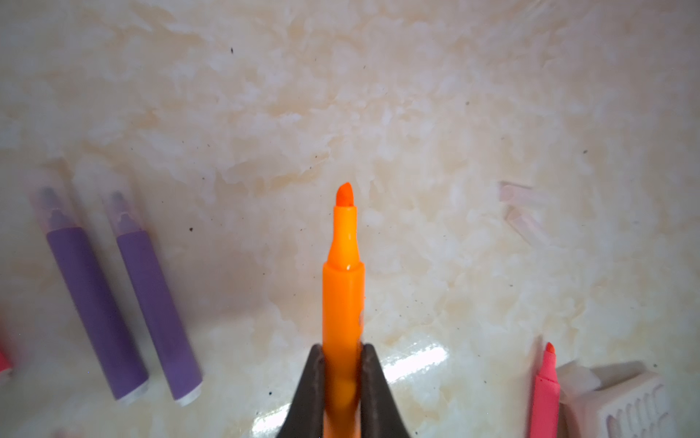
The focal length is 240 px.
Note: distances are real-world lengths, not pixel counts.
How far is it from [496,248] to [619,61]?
266 mm

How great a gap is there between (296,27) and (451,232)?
19.8 centimetres

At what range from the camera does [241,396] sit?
0.156 meters

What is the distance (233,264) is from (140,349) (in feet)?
0.228

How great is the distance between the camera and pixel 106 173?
0.155 meters

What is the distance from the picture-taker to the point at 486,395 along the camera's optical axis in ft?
0.633

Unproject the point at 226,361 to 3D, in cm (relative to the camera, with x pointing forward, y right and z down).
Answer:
(15.6, -7.3, 8.5)

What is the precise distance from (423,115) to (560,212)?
157 millimetres

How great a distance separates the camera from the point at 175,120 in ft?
0.548

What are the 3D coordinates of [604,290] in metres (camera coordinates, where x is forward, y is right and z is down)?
(0.230, 0.248, 0.063)

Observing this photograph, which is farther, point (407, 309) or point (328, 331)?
point (407, 309)

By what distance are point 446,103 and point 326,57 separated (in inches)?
4.35

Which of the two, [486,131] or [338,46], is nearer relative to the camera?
[338,46]

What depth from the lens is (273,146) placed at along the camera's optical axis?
179 mm

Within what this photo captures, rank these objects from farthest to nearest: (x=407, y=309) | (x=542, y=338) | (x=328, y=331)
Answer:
(x=542, y=338)
(x=407, y=309)
(x=328, y=331)

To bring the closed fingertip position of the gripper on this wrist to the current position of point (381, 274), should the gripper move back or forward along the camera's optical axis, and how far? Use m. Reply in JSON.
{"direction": "forward", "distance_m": 0.091}

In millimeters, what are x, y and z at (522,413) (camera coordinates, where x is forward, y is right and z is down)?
(198, 147, 147)

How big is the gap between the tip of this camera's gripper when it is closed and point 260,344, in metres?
0.089

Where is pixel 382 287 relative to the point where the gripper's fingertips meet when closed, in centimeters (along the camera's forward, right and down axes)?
(9.0, 3.2, -0.3)

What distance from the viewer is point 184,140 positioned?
0.167 metres

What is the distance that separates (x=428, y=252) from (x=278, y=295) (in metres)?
0.119

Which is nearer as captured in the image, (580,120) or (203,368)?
(203,368)

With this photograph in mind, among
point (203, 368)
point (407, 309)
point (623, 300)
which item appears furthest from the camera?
point (623, 300)

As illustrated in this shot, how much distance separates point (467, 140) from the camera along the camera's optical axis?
217mm

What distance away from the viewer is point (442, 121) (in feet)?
0.701

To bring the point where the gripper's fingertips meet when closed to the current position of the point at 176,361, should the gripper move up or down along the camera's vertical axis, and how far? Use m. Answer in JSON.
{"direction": "down", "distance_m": 0.026}

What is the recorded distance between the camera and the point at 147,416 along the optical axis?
145 millimetres
